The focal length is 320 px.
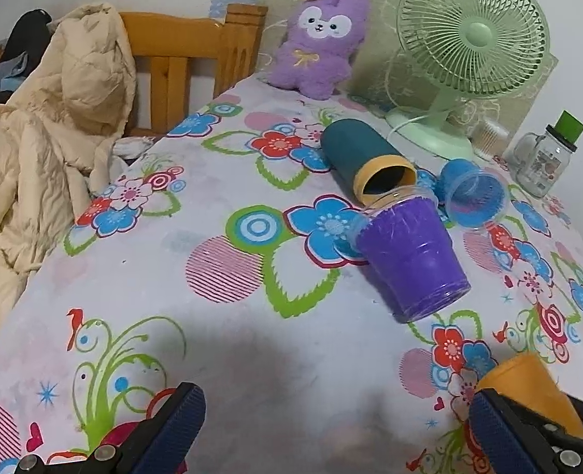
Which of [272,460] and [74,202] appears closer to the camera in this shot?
[272,460]

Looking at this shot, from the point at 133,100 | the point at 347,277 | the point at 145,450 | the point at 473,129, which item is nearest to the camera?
the point at 145,450

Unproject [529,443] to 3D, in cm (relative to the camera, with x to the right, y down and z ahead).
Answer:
(6.4, 5.4, 5.5)

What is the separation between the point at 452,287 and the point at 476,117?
55.0 centimetres

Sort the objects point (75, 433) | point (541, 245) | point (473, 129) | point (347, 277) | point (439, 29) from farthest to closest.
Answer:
1. point (473, 129)
2. point (541, 245)
3. point (439, 29)
4. point (347, 277)
5. point (75, 433)

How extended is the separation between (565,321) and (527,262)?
91 mm

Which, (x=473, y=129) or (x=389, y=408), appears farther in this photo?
(x=473, y=129)

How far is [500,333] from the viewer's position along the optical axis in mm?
227

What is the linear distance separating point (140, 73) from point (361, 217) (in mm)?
688

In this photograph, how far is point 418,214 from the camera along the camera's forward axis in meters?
0.205

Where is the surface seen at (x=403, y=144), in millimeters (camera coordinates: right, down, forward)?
(170, -150, 465)

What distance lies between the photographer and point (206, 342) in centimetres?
18.3

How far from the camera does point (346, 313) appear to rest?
21.6 cm

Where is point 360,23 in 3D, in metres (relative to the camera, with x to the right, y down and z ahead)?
(0.102, -0.383, 0.460)

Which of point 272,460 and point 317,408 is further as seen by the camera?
point 317,408

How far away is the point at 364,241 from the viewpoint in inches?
8.84

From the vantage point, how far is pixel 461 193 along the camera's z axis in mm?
370

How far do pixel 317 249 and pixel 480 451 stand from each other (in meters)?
0.198

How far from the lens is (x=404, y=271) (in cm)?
20.0

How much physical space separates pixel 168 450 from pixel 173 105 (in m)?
0.723

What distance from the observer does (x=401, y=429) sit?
15.9 centimetres

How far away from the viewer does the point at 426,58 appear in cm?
37.0

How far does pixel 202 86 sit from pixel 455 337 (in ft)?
2.249
